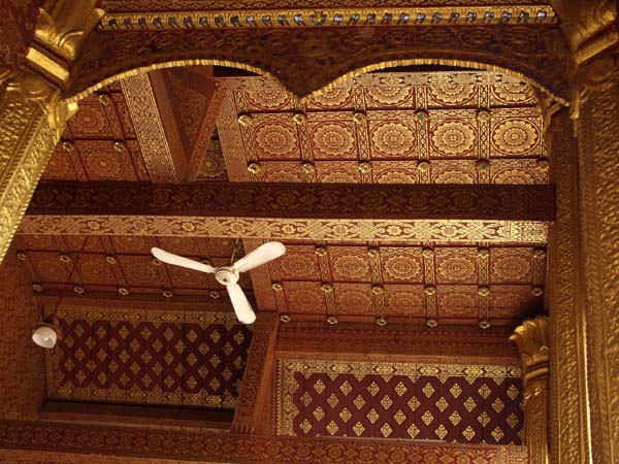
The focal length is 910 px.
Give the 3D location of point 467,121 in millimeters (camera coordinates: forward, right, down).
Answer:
(7371, 1279, -896)

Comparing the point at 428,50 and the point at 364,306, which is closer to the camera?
the point at 428,50

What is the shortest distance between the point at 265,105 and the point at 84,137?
1680mm

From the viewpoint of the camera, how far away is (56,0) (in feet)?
16.5

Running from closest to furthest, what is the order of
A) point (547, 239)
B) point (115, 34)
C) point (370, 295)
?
1. point (115, 34)
2. point (547, 239)
3. point (370, 295)

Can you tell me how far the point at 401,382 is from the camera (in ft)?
31.1

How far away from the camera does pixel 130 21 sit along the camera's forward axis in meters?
5.24

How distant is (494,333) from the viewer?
934cm

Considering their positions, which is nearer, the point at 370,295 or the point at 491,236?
the point at 491,236

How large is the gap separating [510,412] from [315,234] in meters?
3.35

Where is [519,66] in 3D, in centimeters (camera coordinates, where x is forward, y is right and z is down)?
(480, 110, -87)

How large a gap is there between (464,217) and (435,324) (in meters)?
2.89

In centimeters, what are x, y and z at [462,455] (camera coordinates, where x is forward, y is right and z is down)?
(823, 138, 201)

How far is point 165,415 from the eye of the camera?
9734 millimetres

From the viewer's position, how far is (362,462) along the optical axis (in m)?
8.20

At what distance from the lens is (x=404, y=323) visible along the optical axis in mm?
9516

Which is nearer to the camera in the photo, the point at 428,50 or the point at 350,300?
the point at 428,50

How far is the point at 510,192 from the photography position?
6832mm

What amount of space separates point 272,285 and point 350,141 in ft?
7.10

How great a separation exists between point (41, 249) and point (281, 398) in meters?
2.93

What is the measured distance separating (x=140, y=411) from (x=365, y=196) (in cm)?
423

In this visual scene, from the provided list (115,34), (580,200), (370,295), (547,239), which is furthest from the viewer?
(370,295)

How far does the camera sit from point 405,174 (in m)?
7.88
